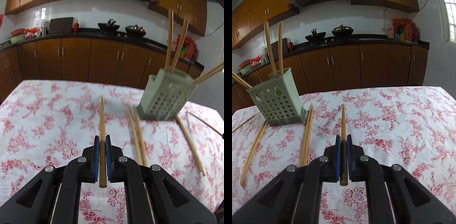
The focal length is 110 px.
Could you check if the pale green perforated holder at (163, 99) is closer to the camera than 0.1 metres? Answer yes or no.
no

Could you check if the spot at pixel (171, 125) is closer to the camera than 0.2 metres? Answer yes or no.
no

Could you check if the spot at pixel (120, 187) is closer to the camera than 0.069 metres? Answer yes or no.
no

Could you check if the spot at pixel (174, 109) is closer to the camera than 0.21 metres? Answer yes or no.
no

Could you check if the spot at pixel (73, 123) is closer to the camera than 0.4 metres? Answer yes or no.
yes

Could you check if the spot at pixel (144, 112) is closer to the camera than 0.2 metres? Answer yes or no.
no

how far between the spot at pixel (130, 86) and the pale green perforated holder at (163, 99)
1.363 metres

